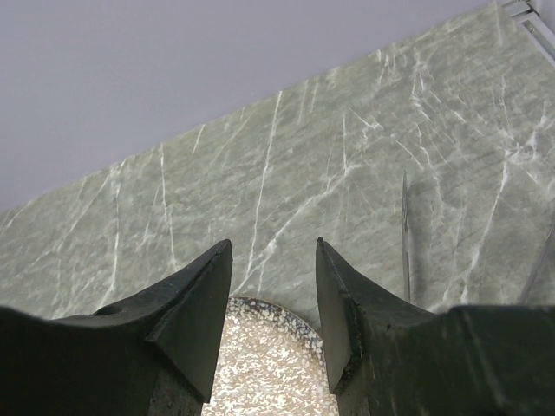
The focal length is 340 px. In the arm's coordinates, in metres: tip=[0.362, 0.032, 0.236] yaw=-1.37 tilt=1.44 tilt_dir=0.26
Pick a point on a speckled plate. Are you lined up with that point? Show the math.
Speckled plate: pixel (270, 372)
Where the gripper would land if it went straight down: (379, 338)
Offset right in the picture ~ -0.111 m
Offset up in the picture ~ -0.027 m
Picture right, in the arm's axes = (cos(yaw), sin(yaw)) = (cos(-1.37), sin(-1.37)) = (0.199, -0.980)
Picture up, in the arm's axes = (-sin(yaw), cos(yaw)) = (0.980, 0.199)
Move = offset right * picture right + offset up * picture up = -0.111 * (0.199, -0.980) + (-0.027) * (0.980, 0.199) = (-0.049, 0.103) m
Goal = tip + move = (0.362, 0.032) + (-0.049, 0.103) = (0.313, 0.135) m
Distance to move = sqrt((-0.049)**2 + 0.103**2) = 0.114 m
Lined up (within 0.02 m)? 0.114 >= 0.02, so no
